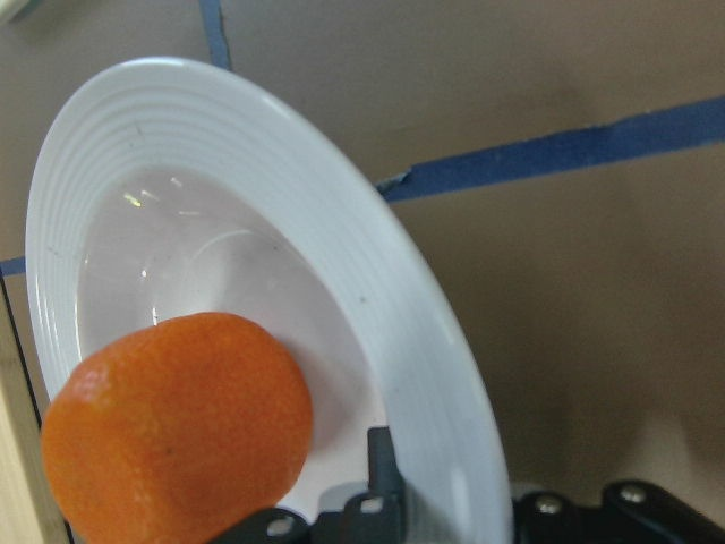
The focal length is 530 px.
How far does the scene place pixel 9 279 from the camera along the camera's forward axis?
0.328 metres

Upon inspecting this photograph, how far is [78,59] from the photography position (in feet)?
0.787

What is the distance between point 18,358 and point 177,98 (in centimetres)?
28.9

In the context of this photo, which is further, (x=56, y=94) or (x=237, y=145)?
(x=56, y=94)

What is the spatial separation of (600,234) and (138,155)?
5.16 inches

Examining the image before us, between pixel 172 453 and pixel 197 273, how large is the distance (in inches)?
2.89

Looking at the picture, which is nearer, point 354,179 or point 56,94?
point 354,179

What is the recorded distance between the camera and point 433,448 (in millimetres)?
111

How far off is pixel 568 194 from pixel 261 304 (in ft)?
0.332

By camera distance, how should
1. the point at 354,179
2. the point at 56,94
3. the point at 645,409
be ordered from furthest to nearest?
the point at 56,94, the point at 645,409, the point at 354,179

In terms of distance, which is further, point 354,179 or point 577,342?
point 577,342

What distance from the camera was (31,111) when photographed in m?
0.272

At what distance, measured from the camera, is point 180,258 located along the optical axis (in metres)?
0.190

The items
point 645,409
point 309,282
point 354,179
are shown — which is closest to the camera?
point 354,179

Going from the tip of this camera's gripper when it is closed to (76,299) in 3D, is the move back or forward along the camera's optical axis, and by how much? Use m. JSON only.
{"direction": "forward", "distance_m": 0.044}

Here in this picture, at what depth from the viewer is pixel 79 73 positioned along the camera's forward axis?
242 mm

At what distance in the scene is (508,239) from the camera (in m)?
0.145

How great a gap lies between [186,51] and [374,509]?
6.93 inches

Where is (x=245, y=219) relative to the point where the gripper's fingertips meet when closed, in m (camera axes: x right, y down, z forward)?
(-0.048, -0.074, 0.001)

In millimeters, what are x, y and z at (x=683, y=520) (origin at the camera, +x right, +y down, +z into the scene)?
(60, 47, 99)

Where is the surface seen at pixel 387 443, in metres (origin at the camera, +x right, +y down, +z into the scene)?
(0.006, 0.047, 0.144)

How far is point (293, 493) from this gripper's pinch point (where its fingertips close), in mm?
48

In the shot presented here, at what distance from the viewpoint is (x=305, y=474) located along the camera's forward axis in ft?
0.587

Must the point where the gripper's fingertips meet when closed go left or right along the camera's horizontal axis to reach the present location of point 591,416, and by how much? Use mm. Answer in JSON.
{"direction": "right", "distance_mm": 49}

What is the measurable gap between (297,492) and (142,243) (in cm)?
10.3

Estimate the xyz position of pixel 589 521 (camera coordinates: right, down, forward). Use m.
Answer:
(0.045, 0.050, 0.104)

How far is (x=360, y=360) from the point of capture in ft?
0.514
